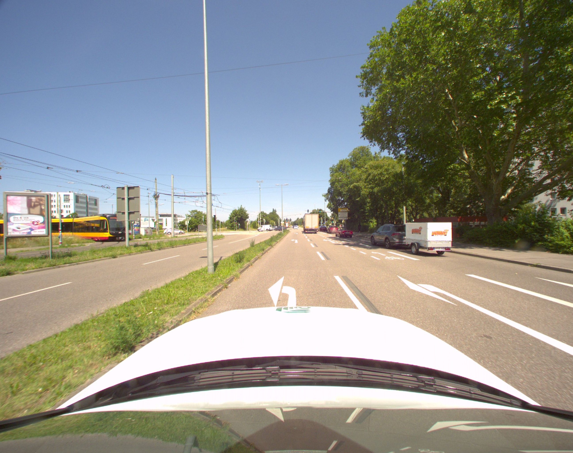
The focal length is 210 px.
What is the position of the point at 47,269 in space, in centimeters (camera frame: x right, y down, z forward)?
(-1014, 181, 894)

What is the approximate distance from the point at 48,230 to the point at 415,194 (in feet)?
111

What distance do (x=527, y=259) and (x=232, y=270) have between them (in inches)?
452

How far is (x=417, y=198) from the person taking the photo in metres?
30.2

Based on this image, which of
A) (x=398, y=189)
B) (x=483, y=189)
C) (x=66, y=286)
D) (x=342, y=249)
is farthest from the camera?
(x=398, y=189)

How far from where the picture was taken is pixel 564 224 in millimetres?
10297

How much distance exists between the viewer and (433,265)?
809 centimetres

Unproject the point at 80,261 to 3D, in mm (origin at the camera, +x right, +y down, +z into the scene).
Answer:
(-10243, 1745, 10448)

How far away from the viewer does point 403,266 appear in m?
7.95

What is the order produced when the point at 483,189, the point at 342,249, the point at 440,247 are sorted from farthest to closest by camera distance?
the point at 483,189 > the point at 342,249 > the point at 440,247

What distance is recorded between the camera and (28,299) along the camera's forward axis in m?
4.96

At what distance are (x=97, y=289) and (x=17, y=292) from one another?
7.08ft

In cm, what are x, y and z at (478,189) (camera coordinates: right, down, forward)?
(1515, -287, 1725)

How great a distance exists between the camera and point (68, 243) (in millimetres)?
22367

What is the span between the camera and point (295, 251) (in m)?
12.9

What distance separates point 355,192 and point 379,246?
90.3 ft

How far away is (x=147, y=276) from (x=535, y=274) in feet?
39.5

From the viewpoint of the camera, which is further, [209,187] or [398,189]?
[398,189]

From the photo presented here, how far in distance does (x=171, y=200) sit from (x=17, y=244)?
17.4 metres

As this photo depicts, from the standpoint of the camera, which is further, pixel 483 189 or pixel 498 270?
pixel 483 189

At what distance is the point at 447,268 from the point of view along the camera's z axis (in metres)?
7.45

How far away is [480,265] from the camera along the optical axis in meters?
8.00

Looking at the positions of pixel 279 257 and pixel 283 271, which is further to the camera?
pixel 279 257
